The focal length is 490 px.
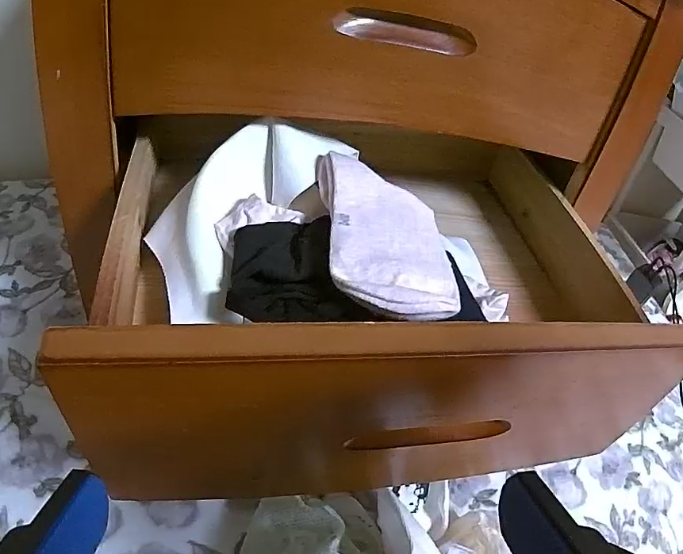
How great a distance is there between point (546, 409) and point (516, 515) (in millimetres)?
178

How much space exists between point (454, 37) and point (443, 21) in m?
0.017

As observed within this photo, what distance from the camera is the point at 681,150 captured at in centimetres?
72.2

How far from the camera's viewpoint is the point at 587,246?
362 millimetres

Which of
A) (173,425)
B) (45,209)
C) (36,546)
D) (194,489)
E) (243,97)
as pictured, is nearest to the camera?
(36,546)

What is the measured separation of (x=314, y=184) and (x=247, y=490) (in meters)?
0.207

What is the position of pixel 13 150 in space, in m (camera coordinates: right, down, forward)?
(-0.505, -0.217, 0.622)

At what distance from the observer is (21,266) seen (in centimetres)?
51.4

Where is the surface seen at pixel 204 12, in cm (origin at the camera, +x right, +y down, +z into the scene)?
(-7.7, -16.1, 25.2)

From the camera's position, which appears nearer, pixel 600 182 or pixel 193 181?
pixel 193 181

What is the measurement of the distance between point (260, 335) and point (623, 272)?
2.631 ft

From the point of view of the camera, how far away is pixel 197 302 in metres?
0.269

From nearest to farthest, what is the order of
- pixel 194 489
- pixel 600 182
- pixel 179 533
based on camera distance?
pixel 194 489 < pixel 179 533 < pixel 600 182

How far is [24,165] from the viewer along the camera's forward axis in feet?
2.109

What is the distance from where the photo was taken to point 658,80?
31.7 centimetres

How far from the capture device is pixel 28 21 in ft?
1.644

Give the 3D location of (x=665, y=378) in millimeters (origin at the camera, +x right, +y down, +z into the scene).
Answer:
(217, 59, 267)

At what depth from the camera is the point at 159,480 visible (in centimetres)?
23.5

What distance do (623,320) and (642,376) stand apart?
0.248 feet

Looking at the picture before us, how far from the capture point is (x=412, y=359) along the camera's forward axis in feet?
0.637

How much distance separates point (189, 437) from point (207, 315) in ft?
0.258

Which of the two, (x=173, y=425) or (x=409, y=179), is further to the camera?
(x=409, y=179)

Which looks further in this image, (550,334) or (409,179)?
(409,179)
